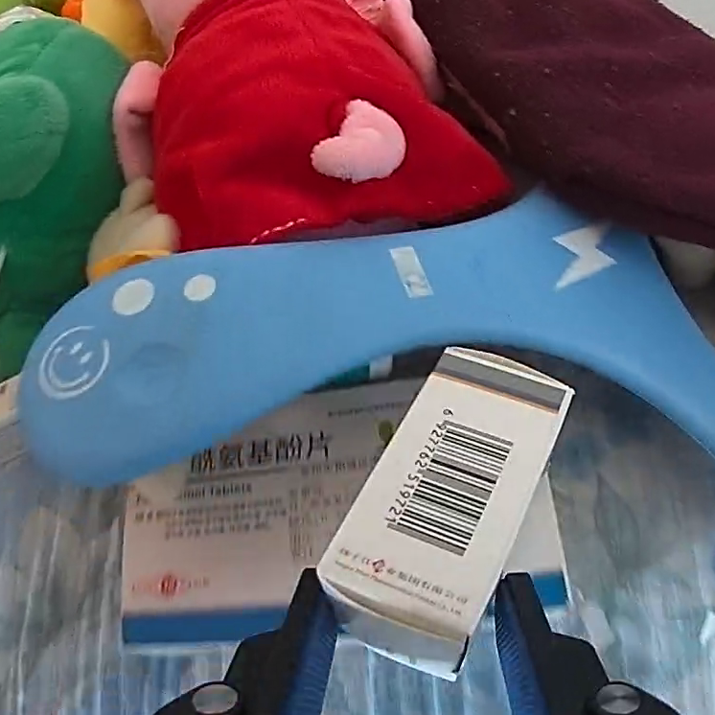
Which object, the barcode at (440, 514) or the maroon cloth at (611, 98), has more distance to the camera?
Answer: The more distant is the maroon cloth.
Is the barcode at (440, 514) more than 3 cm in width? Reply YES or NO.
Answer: NO
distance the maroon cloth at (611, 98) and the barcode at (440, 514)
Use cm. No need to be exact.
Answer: Just about 14 cm.
